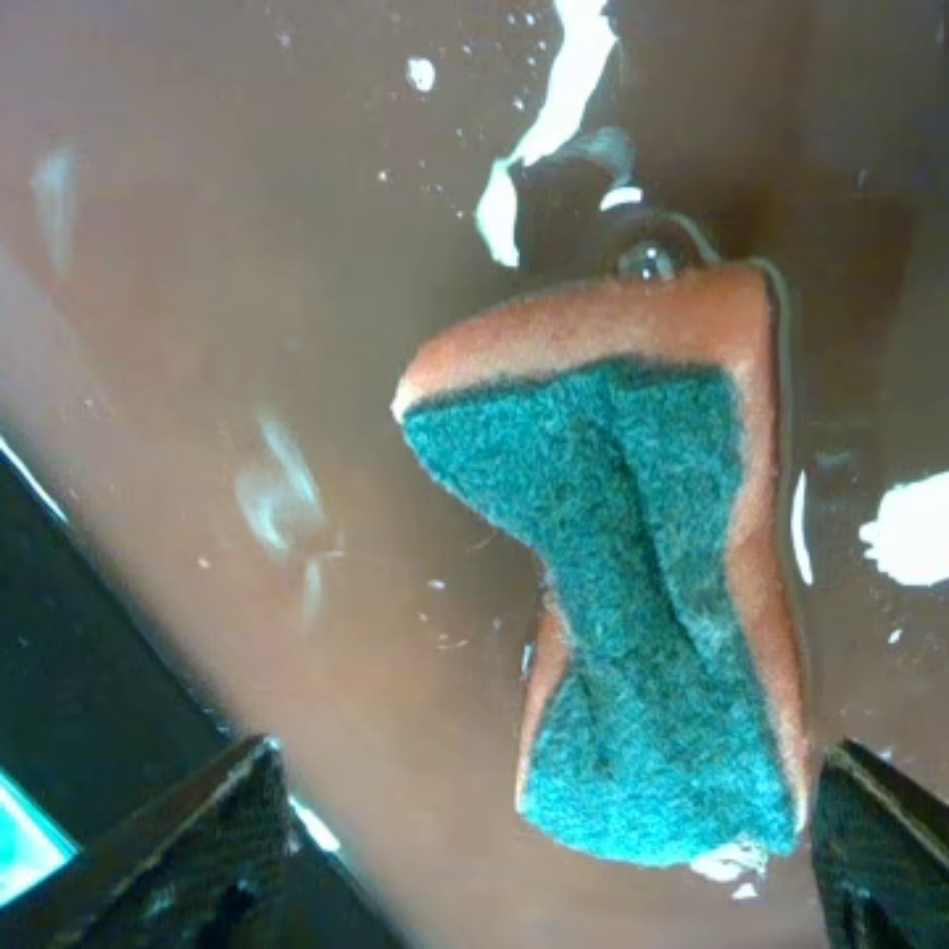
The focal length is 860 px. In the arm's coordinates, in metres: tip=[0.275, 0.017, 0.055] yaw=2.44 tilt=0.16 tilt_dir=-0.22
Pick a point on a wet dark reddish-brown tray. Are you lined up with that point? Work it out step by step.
Wet dark reddish-brown tray: at (238, 315)
Spot straight below the gripper: (569, 650)
Error right in the picture ≈ -0.061 m
Error up in the picture ≈ 0.030 m
Picture right, in the arm's axes = (cos(yaw), sin(yaw)) = (cos(2.44), sin(2.44)) = (-0.764, 0.645)
Picture up, in the arm's axes = (-sin(yaw), cos(yaw)) = (-0.645, -0.764)
Move = error right × picture right + error up × picture up = -0.061 × (-0.764, 0.645) + 0.030 × (-0.645, -0.764) = (0.027, -0.062) m
Target = tip + move = (0.275, 0.017) + (0.027, -0.062) = (0.302, -0.045) m
Distance to move = √(0.027² + (-0.062)²) = 0.068 m
Lined up (within 0.02 m)? 0.068 ≥ 0.02, so no
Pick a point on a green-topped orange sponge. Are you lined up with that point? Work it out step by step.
Green-topped orange sponge: at (631, 594)
Spot straight below the gripper: (569, 650)
Error right in the picture ≈ 0.009 m
Error up in the picture ≈ 0.010 m
Picture right, in the arm's axes = (cos(yaw), sin(yaw)) = (cos(2.44), sin(2.44)) = (-0.764, 0.645)
Picture up, in the arm's axes = (-sin(yaw), cos(yaw)) = (-0.645, -0.764)
Move = error right × picture right + error up × picture up = 0.009 × (-0.764, 0.645) + 0.010 × (-0.645, -0.764) = (-0.013, -0.002) m
Target = tip + move = (0.275, 0.017) + (-0.013, -0.002) = (0.262, 0.015) m
Distance to move = √((-0.013)² + (-0.002)²) = 0.013 m
Lined up (within 0.02 m)? 0.013 < 0.02, so yes
